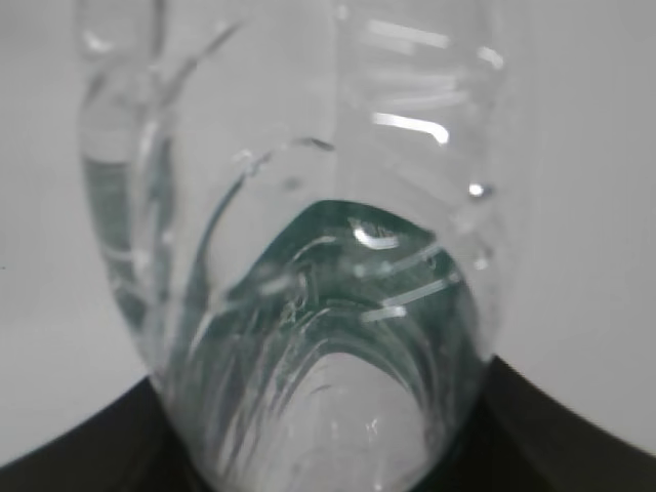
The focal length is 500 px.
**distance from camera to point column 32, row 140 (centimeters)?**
26.9 centimeters

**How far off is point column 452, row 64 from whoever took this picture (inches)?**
13.5 inches

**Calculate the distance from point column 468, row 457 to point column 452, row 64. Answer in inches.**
11.9 inches

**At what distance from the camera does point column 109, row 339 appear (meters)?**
0.377 meters

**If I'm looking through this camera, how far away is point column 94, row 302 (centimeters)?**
35.2 centimeters

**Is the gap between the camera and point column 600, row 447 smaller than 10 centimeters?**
yes

